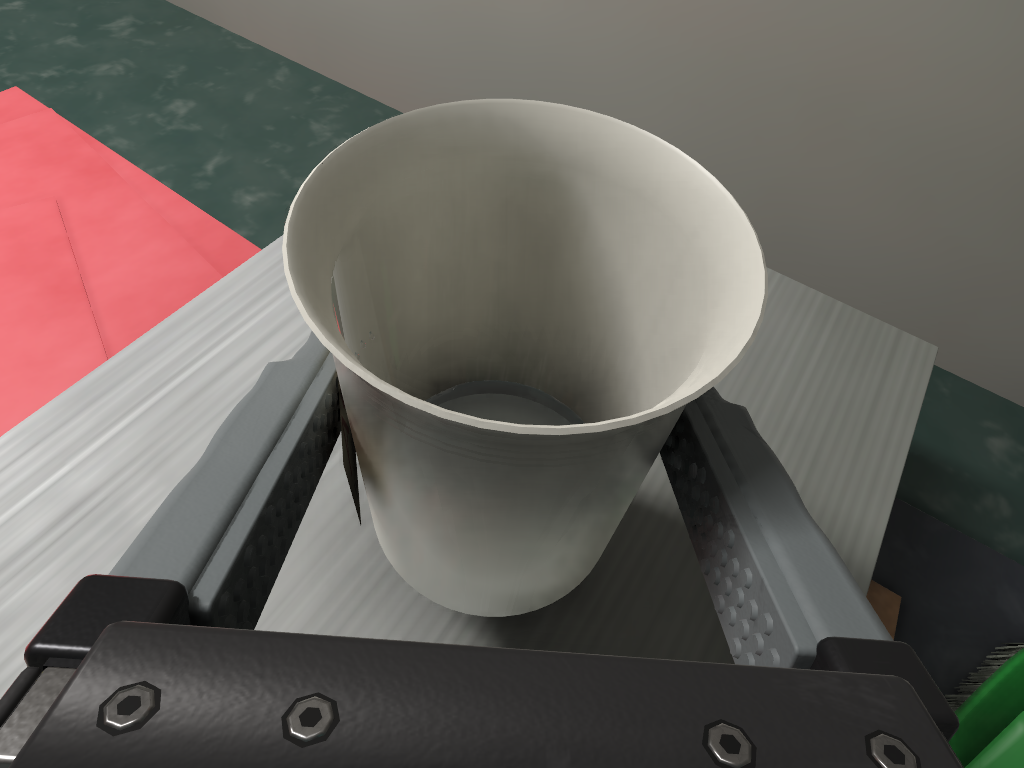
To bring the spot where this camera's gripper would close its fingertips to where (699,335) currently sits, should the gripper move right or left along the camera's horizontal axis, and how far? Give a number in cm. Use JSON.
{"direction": "right", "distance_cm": 3.6}

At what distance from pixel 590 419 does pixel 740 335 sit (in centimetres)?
9.5

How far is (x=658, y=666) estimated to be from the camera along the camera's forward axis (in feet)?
0.202

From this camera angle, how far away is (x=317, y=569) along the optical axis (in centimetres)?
20.6

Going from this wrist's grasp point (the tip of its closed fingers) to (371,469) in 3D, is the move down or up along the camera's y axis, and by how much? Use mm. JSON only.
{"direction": "down", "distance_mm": 28}

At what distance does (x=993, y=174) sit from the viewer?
48.8 cm

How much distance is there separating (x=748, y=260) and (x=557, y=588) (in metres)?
0.094

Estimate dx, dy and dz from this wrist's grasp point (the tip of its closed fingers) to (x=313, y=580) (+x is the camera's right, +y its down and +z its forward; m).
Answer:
(-0.064, 0.076, 0.036)

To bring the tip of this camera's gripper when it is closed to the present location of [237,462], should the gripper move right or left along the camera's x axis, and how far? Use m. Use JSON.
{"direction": "left", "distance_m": 0.042}

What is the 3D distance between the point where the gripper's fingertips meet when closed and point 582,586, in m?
0.094

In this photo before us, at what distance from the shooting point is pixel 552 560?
135mm

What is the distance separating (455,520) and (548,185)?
75 millimetres

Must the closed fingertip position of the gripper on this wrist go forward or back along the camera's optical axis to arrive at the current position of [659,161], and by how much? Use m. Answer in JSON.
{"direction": "back", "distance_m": 0.045}

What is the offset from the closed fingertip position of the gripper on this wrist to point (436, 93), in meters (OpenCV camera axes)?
(-0.090, -0.339, 0.578)

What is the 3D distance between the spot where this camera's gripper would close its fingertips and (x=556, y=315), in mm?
15

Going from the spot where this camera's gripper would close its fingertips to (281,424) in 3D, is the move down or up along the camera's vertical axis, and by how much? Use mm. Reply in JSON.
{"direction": "down", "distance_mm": 18}

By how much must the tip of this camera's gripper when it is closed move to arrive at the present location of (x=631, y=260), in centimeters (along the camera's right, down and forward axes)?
(2.8, -1.7, -2.8)

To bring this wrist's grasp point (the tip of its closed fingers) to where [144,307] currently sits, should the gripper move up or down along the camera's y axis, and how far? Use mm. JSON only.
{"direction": "up", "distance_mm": 39}

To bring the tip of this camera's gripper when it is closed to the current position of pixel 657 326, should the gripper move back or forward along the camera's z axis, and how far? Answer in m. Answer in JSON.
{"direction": "back", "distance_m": 0.028}

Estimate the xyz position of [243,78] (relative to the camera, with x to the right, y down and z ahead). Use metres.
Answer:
(-0.247, -0.281, 0.569)
